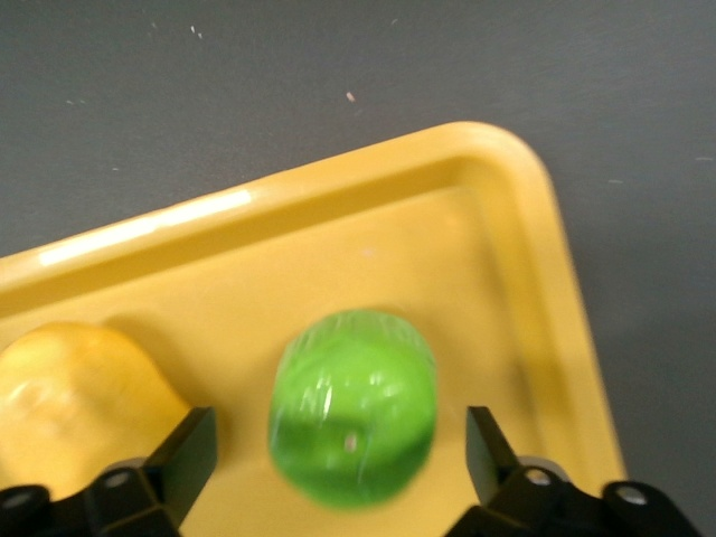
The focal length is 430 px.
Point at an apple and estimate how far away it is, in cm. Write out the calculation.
Location: (352, 408)
Opposite edges: (352, 310), (352, 508)
Apparent size = 508 - 310 = 198 px
Actual size ≈ 7.3 cm
Depth = focal length * actual size / apparent size = 430 * 7.3 / 198 = 15.9 cm
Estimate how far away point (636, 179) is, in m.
0.208
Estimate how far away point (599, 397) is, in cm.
19.1
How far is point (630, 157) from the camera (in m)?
0.207
